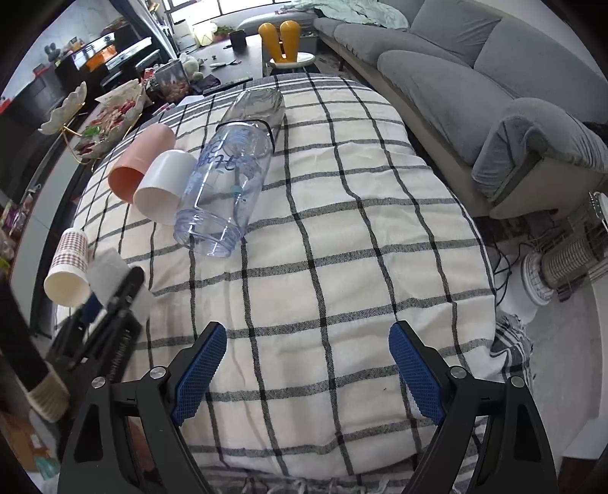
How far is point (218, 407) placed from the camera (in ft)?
0.511

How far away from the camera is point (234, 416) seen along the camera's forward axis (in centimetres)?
15.2

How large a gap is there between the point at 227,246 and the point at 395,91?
97.0cm

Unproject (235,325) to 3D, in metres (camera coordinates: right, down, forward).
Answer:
(-0.060, 0.053, 0.183)

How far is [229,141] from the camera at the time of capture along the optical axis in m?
0.177

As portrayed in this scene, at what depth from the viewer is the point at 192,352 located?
8.2 centimetres

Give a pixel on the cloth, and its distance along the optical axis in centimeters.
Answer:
(342,227), 21.1 centimeters

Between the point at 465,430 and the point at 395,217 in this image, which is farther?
the point at 395,217

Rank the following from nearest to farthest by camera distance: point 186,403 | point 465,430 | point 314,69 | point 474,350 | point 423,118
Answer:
point 465,430 → point 186,403 → point 474,350 → point 423,118 → point 314,69

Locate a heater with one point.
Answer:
(562, 262)

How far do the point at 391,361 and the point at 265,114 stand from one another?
0.872 feet

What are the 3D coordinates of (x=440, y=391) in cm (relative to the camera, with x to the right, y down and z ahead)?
(4.5, 4.4, 6.1)

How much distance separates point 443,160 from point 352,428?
760 mm

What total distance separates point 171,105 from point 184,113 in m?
0.316

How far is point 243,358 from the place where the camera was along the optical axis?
0.172 m

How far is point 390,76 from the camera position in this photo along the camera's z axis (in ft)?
2.224

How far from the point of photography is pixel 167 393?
6.1 centimetres

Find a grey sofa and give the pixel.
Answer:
(494, 76)

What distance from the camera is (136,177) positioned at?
0.226 metres

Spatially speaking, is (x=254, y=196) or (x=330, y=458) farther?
(x=254, y=196)
